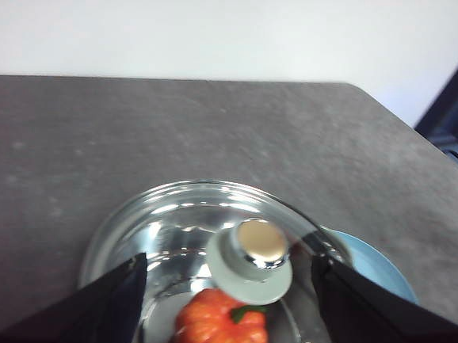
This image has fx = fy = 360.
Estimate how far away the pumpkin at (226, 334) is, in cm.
29.7
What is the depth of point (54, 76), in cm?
69.8
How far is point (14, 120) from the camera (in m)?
0.573
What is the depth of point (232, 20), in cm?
79.0
